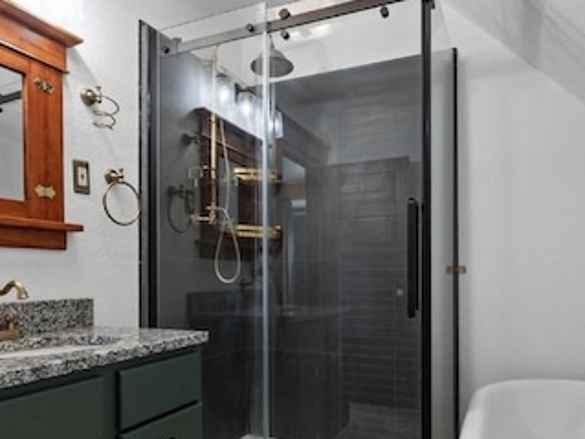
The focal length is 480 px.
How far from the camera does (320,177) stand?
7.99 ft

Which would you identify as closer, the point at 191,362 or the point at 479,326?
the point at 191,362

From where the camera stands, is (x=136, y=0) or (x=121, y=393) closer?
(x=121, y=393)

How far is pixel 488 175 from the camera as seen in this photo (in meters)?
2.39

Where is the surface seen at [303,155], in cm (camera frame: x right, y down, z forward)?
(6, -30, 246)

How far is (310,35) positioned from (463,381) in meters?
1.80

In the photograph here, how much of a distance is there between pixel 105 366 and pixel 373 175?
59.6 inches

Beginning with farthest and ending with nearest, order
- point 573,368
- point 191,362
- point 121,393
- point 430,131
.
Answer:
point 573,368
point 430,131
point 191,362
point 121,393

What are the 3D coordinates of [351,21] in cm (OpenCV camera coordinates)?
(25, -80, 209)

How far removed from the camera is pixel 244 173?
2414 mm

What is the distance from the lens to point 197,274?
237 cm

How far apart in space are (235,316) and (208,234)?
0.43 meters

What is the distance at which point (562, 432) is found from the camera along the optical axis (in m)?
1.82

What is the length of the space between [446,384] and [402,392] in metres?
0.27

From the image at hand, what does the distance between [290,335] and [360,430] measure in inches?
23.0

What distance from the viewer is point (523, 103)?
7.72ft

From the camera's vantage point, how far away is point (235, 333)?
236 cm

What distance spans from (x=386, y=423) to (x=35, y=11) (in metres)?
2.19

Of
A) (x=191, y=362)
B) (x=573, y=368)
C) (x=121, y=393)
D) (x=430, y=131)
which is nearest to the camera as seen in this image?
(x=121, y=393)

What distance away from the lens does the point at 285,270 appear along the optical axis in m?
2.37

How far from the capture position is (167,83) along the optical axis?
2.34m

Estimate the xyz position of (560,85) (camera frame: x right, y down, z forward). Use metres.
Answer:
(1.23, -0.60, 2.26)

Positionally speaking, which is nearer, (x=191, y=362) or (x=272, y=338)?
(x=191, y=362)
